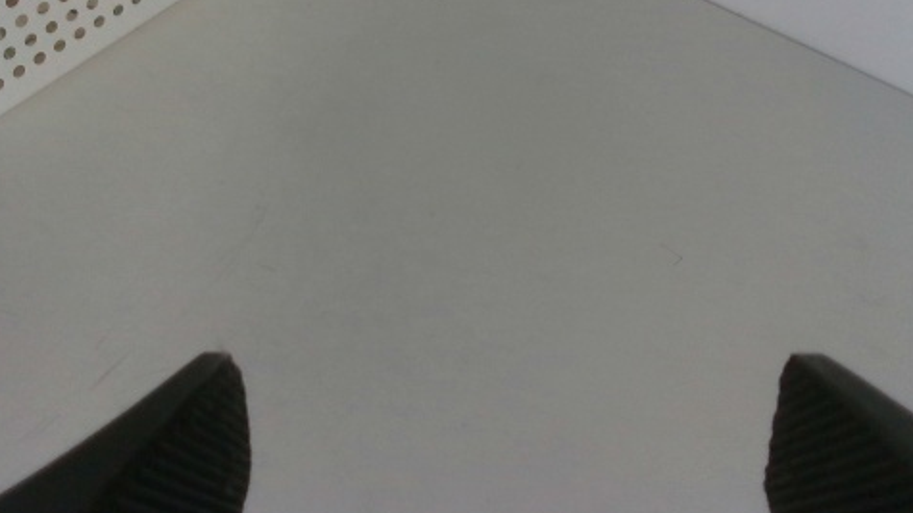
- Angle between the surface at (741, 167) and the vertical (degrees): 90°
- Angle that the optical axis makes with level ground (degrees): 55°
